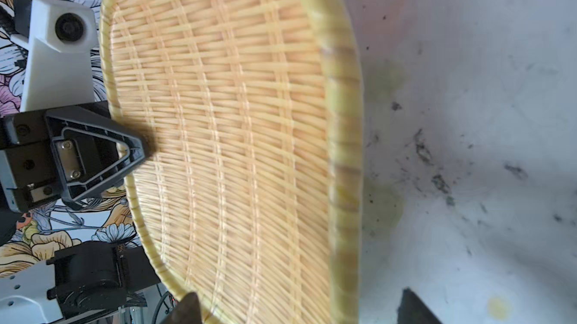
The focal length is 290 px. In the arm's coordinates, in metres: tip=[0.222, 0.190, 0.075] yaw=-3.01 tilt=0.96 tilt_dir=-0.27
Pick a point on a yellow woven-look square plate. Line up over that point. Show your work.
Yellow woven-look square plate: at (230, 61)
Going straight down, the gripper lands at: (413, 245)
Gap right in the image ≈ -0.066 m
Gap up in the image ≈ 0.078 m
Image right, in the arm's axes = (cos(yaw), sin(yaw)) = (cos(-3.01), sin(-3.01)) = (-0.991, -0.131)
Image up, in the arm's axes = (-sin(yaw), cos(yaw)) = (0.131, -0.991)
Move = gap right * image right + gap up * image up = -0.066 * (-0.991, -0.131) + 0.078 * (0.131, -0.991) = (0.076, -0.069) m
New position = tip + move = (0.222, 0.190) + (0.076, -0.069) = (0.298, 0.121) m
Distance to move = sqrt(0.076^2 + (-0.069)^2) = 0.103 m
Already lined up (within 0.02 m)? 0.103 >= 0.02, so no
